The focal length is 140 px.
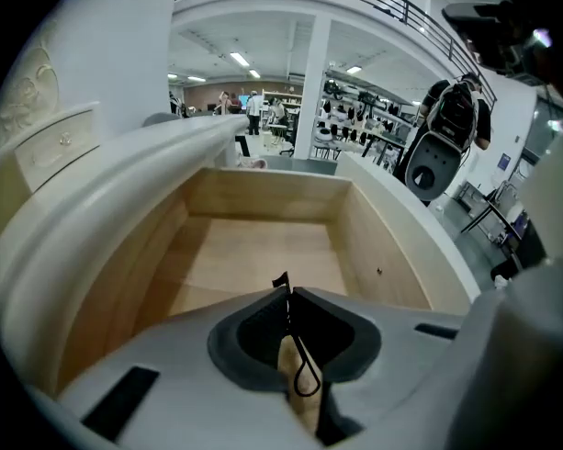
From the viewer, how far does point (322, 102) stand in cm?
191.3

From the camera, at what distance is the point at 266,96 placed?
3.258 m

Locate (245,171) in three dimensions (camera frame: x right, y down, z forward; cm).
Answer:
(-5.1, -7.6, 18.5)

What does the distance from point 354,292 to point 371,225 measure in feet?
0.289

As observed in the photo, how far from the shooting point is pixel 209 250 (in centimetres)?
18.6

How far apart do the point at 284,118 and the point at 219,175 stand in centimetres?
417.1

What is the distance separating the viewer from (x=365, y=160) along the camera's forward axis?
0.653ft

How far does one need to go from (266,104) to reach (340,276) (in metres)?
4.843

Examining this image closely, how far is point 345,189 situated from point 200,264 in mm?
237

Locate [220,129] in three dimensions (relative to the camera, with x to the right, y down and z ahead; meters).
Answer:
(-0.066, -0.103, 0.124)

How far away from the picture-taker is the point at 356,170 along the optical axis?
0.182 metres

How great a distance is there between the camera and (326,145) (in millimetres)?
2205

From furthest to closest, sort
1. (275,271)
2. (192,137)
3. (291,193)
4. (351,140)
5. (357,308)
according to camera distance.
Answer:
(351,140), (291,193), (275,271), (192,137), (357,308)

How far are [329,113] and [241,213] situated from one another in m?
2.829

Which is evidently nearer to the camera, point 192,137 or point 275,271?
point 192,137

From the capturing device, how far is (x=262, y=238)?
207 millimetres

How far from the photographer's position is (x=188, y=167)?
0.089m

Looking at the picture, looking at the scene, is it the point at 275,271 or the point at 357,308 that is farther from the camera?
the point at 275,271

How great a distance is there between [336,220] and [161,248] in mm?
285

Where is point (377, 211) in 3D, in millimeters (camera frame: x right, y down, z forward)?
(113, -15, 141)

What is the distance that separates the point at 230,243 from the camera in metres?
0.196

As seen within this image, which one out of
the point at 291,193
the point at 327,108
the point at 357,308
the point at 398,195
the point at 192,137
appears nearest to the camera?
the point at 357,308

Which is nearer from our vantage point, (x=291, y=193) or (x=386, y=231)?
(x=386, y=231)
